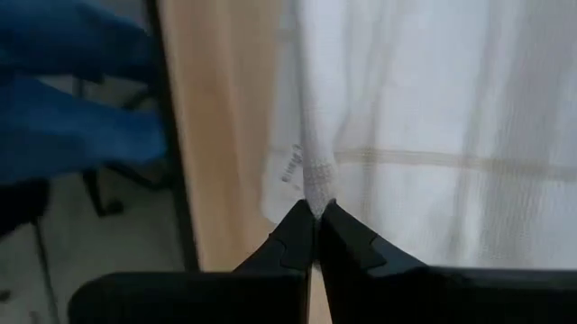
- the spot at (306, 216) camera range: 86 mm.
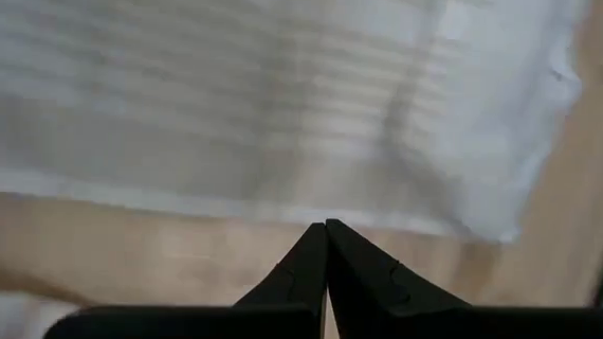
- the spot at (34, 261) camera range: 125 mm.
